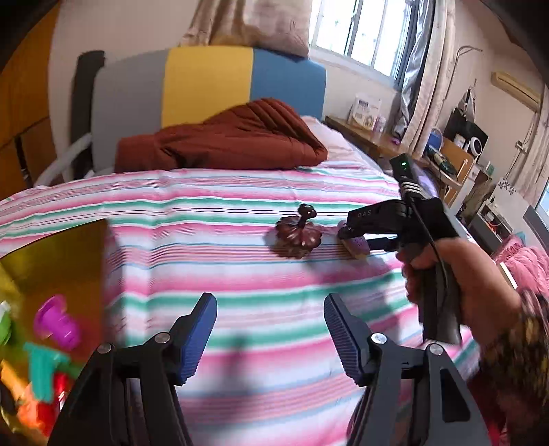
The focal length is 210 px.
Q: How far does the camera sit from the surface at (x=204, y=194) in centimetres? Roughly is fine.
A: Approx. 33 centimeters.
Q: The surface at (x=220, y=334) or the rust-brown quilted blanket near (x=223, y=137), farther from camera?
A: The rust-brown quilted blanket near (x=223, y=137).
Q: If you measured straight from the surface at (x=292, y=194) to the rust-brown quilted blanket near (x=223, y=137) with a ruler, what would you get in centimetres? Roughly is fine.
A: Approx. 19 centimeters.
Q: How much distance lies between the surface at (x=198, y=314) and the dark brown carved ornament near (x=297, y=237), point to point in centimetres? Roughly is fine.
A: Approx. 20 centimeters.
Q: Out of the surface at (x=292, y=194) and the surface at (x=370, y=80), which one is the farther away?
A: The surface at (x=370, y=80).
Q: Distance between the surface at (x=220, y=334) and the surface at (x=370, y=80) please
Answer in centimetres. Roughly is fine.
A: Approx. 163 centimeters.
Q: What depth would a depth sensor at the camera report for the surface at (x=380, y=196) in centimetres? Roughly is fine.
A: Approx. 47 centimeters.
